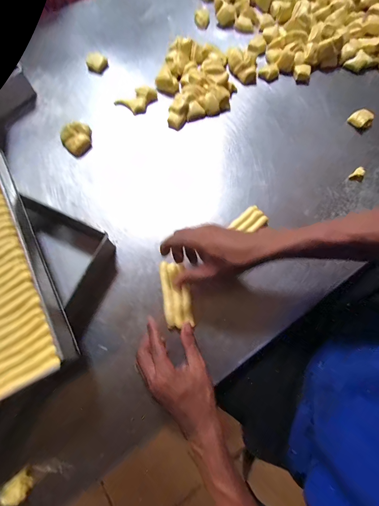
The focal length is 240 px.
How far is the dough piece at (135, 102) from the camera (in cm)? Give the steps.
Endpoints: (116, 105), (148, 86)
Actual span: about 8.7 cm
Span in the image = sqrt((148 - 116)^2 + (105 - 86)^2) = 37 px
Depth = focal length * actual span / span in the image = 240 * 8.7 / 37 = 56.4 cm
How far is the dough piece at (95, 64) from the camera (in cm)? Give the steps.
Endpoints: (85, 63), (108, 63)
Actual span: about 5.6 cm
Span in the image = 108 - 85 = 23 px
Depth = focal length * actual span / span in the image = 240 * 5.6 / 23 = 58.4 cm
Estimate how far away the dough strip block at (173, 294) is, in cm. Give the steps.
Endpoints: (171, 262), (180, 329)
Actual span: about 11.4 cm
Span in the image = sqrt((180 - 171)^2 + (329 - 262)^2) = 68 px
Depth = focal length * actual span / span in the image = 240 * 11.4 / 68 = 40.2 cm
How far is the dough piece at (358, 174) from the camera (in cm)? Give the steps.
Endpoints: (349, 180), (363, 167)
Actual span: about 3.8 cm
Span in the image = sqrt((363 - 349)^2 + (180 - 167)^2) = 19 px
Depth = focal length * actual span / span in the image = 240 * 3.8 / 19 = 48.0 cm
